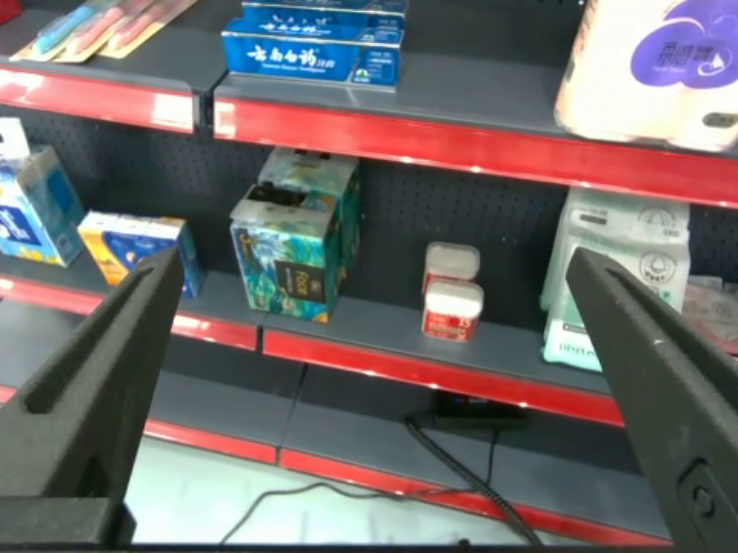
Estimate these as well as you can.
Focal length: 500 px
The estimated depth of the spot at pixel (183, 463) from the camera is 1.03 m.
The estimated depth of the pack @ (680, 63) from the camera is 0.42 m.
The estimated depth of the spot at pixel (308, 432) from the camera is 1.01 m.
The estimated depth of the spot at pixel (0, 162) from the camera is 0.71 m.
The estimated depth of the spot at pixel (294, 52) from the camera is 0.50 m.
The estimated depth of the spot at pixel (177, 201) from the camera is 0.93 m.
